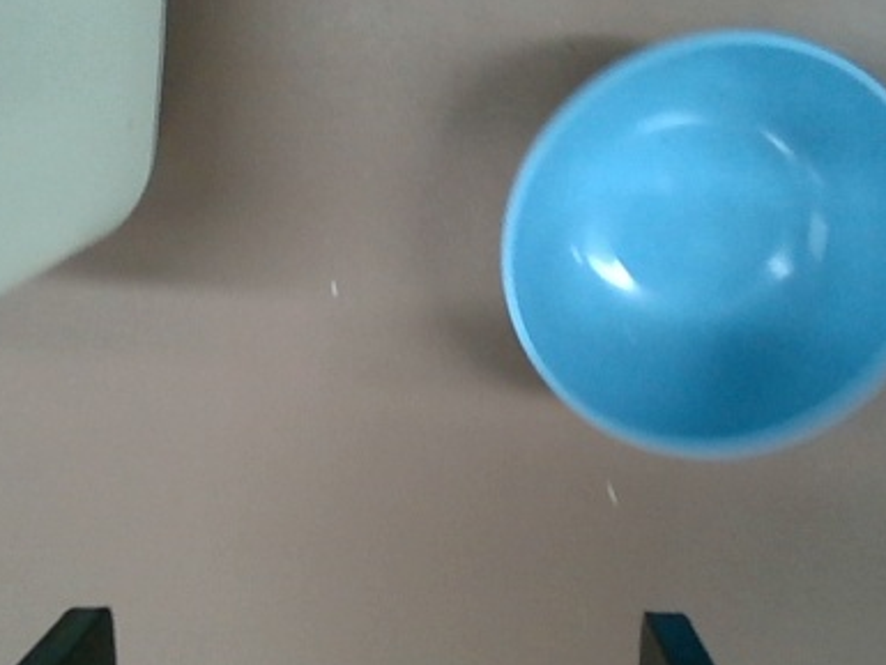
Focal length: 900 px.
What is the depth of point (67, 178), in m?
0.242
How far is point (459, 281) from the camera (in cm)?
33.8
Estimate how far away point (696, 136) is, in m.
0.298
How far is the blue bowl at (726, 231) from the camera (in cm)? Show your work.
Actual size ≈ 13.4 cm
Edges: (723, 33), (723, 456)
Size in pixels = 456 − 33 = 423 px
Depth = focal length × actual size / size in pixels = 900 × 13.4 / 423 = 28.5 cm
